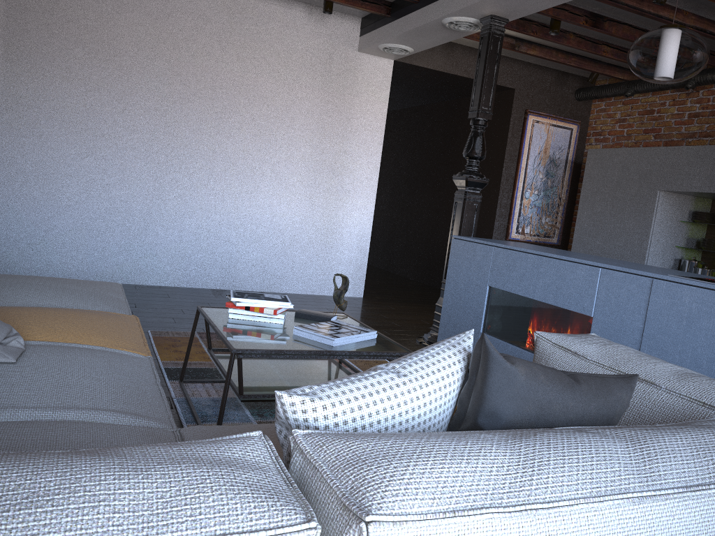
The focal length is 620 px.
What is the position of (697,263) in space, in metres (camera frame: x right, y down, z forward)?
(3.02, -0.08, 5.50)

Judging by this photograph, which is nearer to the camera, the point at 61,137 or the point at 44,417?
the point at 44,417

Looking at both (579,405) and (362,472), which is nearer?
(362,472)

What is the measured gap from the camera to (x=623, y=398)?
4.24 ft

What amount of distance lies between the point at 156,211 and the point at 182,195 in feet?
0.89

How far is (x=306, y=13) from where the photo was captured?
5.75m

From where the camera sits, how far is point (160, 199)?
5497mm

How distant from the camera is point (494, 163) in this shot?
277 inches

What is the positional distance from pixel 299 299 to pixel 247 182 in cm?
120

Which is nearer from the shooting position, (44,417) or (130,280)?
(44,417)

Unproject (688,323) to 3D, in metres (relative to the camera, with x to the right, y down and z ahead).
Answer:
(1.38, 0.22, 2.59)

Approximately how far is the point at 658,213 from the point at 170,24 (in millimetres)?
4596

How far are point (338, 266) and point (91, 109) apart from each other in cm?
265

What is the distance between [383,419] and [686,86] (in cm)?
595

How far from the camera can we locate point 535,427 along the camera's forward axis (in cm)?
116

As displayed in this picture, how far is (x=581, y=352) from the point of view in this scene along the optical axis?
185 cm

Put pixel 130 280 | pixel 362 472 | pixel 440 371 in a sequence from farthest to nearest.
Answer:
pixel 130 280
pixel 440 371
pixel 362 472

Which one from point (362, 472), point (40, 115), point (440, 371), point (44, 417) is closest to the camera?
point (362, 472)

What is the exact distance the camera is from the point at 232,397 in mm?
2902

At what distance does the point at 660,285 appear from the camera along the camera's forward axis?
272 centimetres

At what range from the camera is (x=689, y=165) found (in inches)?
206

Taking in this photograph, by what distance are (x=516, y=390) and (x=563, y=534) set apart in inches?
13.2

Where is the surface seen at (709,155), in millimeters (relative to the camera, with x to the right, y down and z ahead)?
(2880, -957, 5072)
